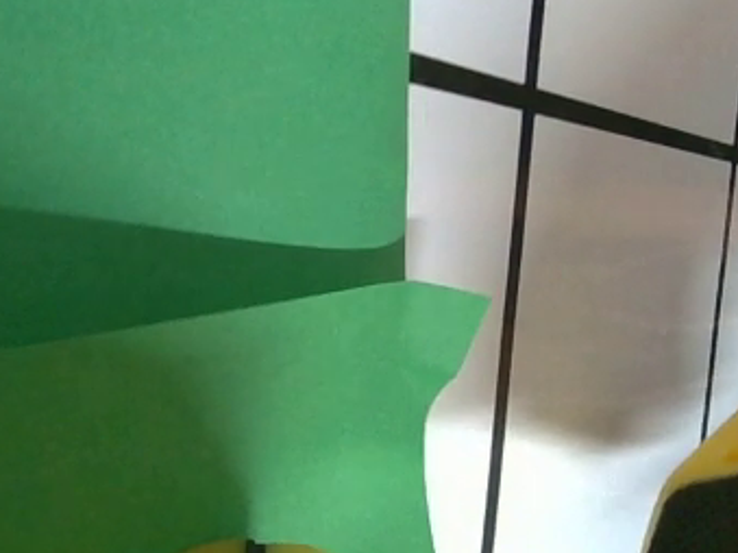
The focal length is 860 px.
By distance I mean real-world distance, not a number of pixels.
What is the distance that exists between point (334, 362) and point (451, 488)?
40 mm

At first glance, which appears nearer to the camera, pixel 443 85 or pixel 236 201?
pixel 236 201

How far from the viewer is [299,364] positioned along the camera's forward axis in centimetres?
9.9

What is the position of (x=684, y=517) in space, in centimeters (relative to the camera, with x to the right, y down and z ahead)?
(4.3, 3.3, 12.5)

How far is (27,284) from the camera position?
0.072 metres

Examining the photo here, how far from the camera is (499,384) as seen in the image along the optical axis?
14.1 cm

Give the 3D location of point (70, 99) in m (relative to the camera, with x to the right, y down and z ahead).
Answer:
(-0.027, -0.016, 0.074)

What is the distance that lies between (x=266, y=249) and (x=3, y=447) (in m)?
0.037

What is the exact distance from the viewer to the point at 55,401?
74mm

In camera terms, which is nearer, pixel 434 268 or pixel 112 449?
pixel 112 449

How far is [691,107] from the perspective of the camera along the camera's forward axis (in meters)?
0.192

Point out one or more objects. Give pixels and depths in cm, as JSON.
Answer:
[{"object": "sheet", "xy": [96, 419], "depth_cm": 7.7}]

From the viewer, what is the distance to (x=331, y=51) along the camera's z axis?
0.329ft

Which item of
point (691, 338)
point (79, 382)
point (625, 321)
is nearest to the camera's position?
point (79, 382)

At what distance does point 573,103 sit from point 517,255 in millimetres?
29

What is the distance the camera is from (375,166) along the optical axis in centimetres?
10.9

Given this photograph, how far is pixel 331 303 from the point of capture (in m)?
0.103
